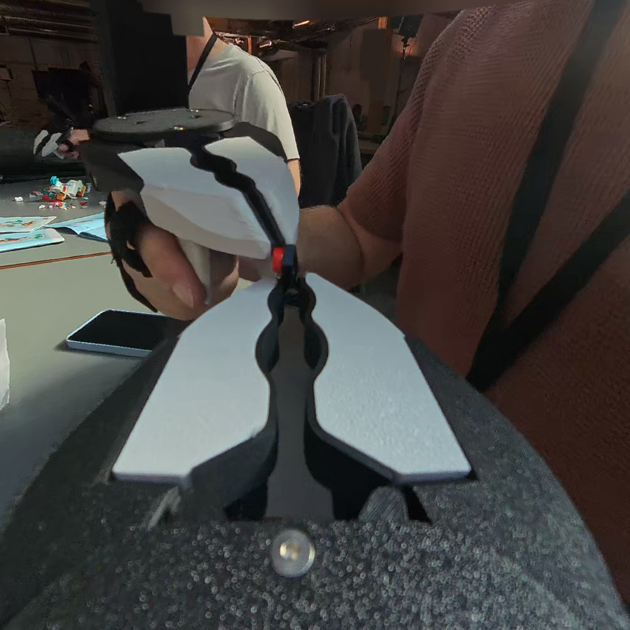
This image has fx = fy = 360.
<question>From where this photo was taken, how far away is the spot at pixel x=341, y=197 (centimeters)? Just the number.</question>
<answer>120.6</answer>
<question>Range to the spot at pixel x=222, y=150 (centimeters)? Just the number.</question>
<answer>15.8</answer>
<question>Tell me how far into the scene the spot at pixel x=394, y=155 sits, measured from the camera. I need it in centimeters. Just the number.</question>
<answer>34.7</answer>
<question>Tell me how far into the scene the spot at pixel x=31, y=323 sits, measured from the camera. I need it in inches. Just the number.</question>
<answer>16.3</answer>
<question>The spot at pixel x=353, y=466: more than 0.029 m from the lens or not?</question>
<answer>Yes.</answer>
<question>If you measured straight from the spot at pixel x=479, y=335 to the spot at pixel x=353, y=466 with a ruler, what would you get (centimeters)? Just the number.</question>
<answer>20.7</answer>
